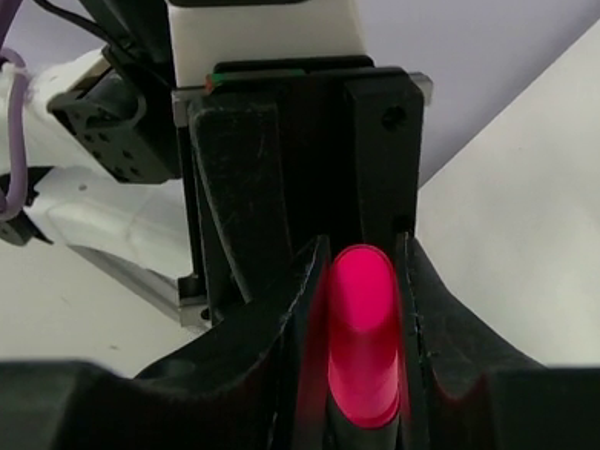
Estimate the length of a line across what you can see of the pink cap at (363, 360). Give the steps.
Actual size ≈ 4.0 cm
Endpoints: (363, 244), (363, 427)
Size in pixels = 427 − 244 = 183 px
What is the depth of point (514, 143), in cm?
54.6
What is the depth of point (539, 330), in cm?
37.0
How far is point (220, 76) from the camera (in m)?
0.166
